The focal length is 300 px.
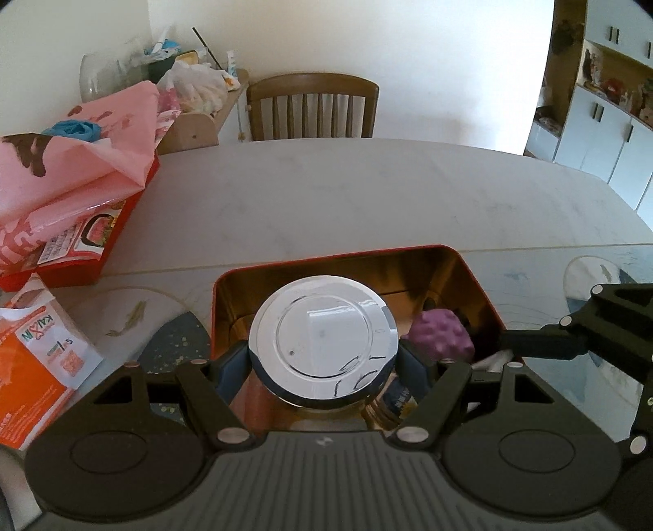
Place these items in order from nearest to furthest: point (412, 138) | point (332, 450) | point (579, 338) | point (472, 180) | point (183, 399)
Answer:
point (332, 450), point (183, 399), point (579, 338), point (472, 180), point (412, 138)

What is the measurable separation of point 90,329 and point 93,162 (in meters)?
0.161

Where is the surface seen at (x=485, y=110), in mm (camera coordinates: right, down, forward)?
(707, -704, 1062)

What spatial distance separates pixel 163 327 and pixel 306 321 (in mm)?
164

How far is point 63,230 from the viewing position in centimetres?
17.4

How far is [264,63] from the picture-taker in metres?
0.876

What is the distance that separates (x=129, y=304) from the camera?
0.254 metres

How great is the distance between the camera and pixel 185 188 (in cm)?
39.7

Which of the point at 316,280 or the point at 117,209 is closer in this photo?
the point at 316,280

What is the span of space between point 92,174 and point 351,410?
23.7 cm

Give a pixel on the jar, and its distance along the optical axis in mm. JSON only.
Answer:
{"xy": [323, 342], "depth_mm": 137}

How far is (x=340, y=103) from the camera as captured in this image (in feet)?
3.161

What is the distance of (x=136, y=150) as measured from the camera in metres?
0.230

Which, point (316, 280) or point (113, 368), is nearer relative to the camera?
point (316, 280)

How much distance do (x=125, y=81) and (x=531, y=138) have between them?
10.517 feet

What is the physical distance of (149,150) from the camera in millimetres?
231

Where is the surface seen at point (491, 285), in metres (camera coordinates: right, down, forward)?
(0.172, 0.013, 0.278)

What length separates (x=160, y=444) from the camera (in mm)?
52
